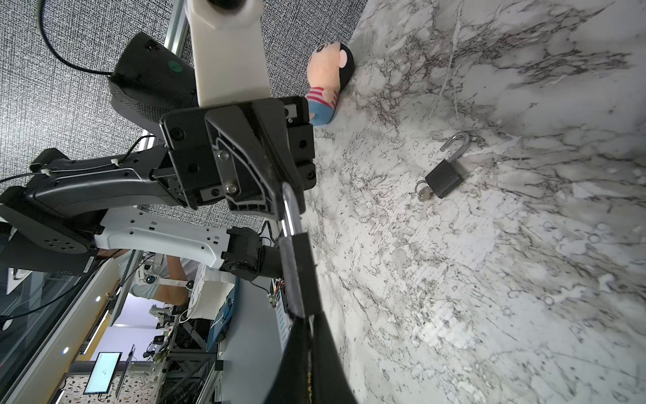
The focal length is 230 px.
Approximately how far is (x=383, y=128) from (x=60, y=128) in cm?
78.1

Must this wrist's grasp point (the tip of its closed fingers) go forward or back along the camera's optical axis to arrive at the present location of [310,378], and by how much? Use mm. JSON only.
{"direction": "back", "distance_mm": 30}

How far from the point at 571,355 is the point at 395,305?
135 millimetres

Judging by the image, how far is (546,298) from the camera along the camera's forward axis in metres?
0.16

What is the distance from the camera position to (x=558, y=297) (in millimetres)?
152

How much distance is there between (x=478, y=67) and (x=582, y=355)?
25.3cm

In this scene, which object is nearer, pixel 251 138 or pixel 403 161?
pixel 251 138

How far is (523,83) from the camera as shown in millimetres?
208

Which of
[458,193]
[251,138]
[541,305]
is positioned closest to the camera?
[251,138]

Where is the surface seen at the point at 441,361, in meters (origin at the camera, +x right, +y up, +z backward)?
(0.113, -0.139, -0.199)

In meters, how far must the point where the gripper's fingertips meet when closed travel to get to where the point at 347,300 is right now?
0.25

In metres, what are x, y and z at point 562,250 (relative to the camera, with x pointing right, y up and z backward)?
(0.173, -0.037, -0.156)

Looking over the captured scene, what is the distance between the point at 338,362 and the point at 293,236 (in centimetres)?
4.0

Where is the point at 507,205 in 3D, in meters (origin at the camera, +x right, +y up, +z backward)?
(0.165, -0.009, -0.191)

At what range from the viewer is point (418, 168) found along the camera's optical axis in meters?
0.28

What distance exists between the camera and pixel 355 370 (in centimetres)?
27.6

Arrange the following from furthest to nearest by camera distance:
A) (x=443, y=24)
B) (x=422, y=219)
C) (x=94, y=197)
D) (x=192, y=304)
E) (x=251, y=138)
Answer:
(x=192, y=304) > (x=443, y=24) > (x=94, y=197) > (x=422, y=219) > (x=251, y=138)

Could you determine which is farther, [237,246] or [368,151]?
[237,246]

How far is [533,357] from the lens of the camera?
0.15 meters

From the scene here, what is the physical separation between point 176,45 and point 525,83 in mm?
673

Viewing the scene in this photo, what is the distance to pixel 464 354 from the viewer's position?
18.6cm

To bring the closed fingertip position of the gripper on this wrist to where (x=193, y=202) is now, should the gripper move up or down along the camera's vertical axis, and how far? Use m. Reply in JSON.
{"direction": "up", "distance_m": 0.045}

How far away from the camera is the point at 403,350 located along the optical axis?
232mm

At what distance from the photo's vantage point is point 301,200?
0.325 feet

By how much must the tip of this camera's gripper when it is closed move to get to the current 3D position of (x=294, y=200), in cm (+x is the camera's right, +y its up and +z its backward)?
(-0.7, 4.8, -0.1)

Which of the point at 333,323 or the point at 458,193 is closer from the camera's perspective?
the point at 458,193

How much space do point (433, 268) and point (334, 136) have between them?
353 mm
